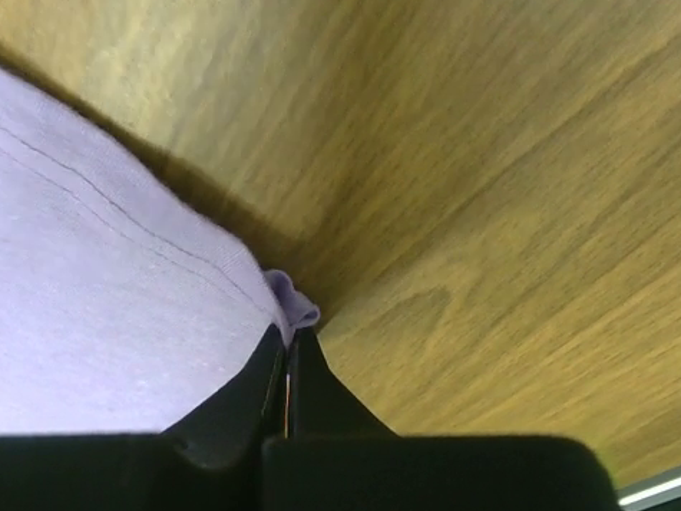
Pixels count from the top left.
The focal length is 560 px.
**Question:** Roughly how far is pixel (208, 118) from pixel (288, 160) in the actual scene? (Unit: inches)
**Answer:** 0.7in

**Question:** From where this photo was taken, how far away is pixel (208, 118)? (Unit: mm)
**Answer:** 108mm

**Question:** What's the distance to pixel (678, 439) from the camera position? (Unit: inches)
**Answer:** 7.0in

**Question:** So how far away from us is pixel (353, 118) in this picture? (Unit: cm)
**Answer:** 10.7cm

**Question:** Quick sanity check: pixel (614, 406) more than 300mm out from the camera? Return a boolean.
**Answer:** false

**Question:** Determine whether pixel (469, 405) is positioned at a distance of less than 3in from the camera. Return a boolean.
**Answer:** false

